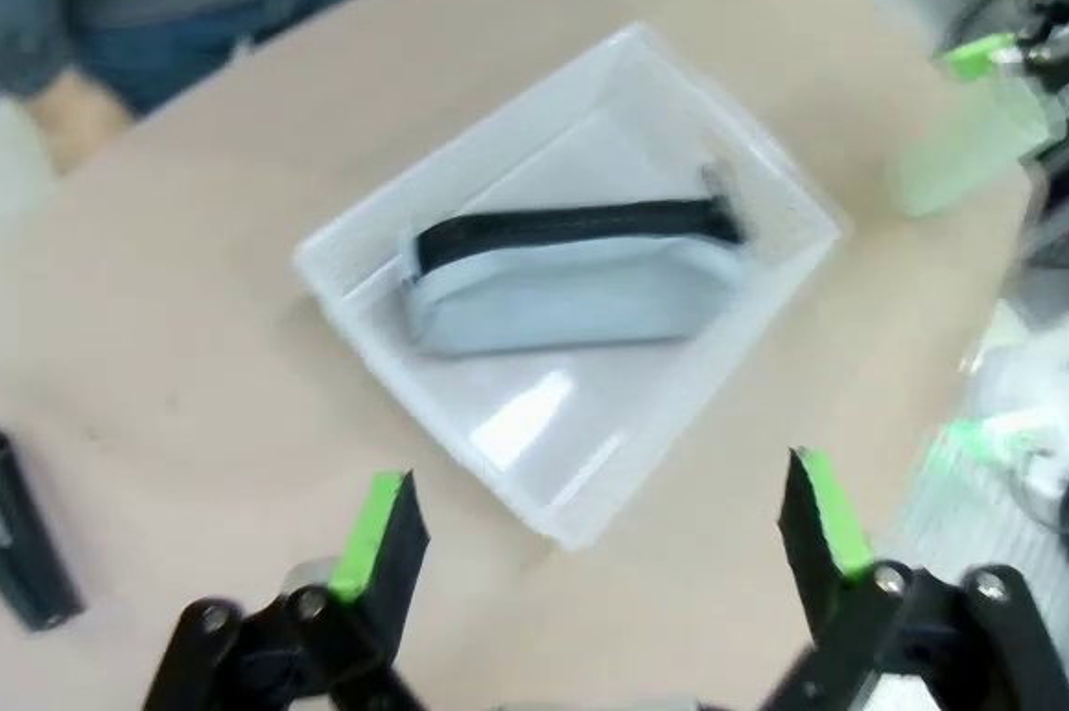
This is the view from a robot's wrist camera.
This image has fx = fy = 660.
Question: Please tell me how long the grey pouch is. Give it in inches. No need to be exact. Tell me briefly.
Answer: Tip to tip, the grey pouch measures about 8 in.

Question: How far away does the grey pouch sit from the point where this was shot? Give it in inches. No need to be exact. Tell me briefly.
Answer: The range from the camera to the grey pouch is 15 in.

